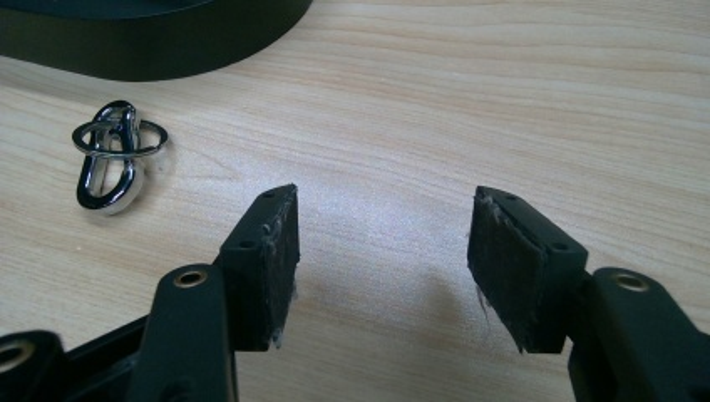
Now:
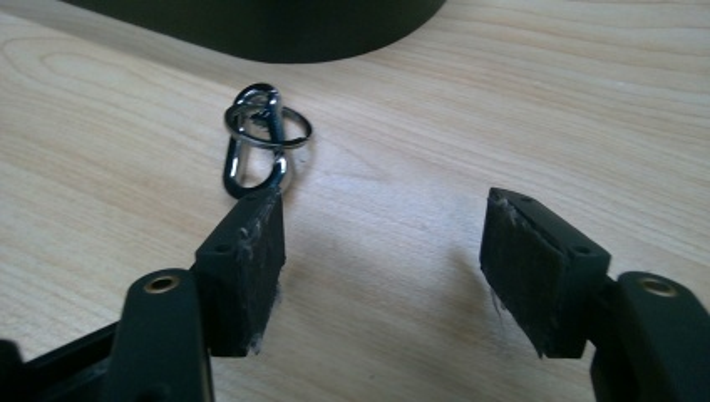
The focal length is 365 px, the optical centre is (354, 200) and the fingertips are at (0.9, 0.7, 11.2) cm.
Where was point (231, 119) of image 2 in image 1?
[87, 135]
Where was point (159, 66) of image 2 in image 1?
[24, 92]
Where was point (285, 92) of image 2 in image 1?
[145, 107]
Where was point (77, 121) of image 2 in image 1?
out of view
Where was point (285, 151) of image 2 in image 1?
[135, 160]
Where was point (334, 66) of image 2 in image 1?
[195, 79]
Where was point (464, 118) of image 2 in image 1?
[314, 116]
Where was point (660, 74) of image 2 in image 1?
[490, 63]
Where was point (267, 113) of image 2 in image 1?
[120, 126]
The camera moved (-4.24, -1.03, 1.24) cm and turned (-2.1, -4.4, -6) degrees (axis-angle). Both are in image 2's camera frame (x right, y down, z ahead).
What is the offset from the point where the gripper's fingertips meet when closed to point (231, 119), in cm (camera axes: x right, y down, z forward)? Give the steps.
Match in image 1: (87, 135)
Lens distortion: small
Corrected for the turn = (87, 135) rotated by (2.1, 4.4, 6) degrees = (134, 100)
Parallax in x = 134 - 231 = -97 px
Pixels from centre = 134 - 354 = -220 px
Depth = (focal length * move right - pixels from centre * move ahead) / parallax = (365 * (-4.24) - (-220) * 1.24) / (-97) = (-1547.6 - (-272.8)) / (-97) = -1274.8 / (-97) = 13.1 cm
Right of the camera = (x - centre x) * depth / focal length = (231 - 354) * 13.1 / 365 = -4.4 cm
Down from the camera = (y - centre y) * depth / focal length = (119 - 200) * 13.1 / 365 = -2.9 cm
Offset = (right, down, depth) - fingertips = (-4.4, -2.9, 13.1) - (0.9, 0.7, 11.2) = (-5.3, -3.6, 1.9) cm
Between the fingers? no
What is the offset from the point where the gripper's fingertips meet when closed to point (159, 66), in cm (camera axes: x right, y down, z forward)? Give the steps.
Match in image 1: (24, 92)
Lens distortion: small
Corrected for the turn = (24, 92) rotated by (2.1, 4.4, 6) degrees = (81, 53)
Parallax in x = 81 - 159 = -78 px
Pixels from centre = 81 - 354 = -273 px
Depth = (focal length * move right - pixels from centre * move ahead) / parallax = (365 * (-4.24) - (-273) * 1.24) / (-78) = (-1547.6 - (-338.52)) / (-78) = -1209.08 / (-78) = 15.5 cm
Right of the camera = (x - centre x) * depth / focal length = (159 - 354) * 15.5 / 365 = -8.3 cm
Down from the camera = (y - centre y) * depth / focal length = (66 - 200) * 15.5 / 365 = -5.7 cm
Offset = (right, down, depth) - fingertips = (-8.3, -5.7, 15.5) - (0.9, 0.7, 11.2) = (-9.2, -6.4, 4.3) cm
Between the fingers? no
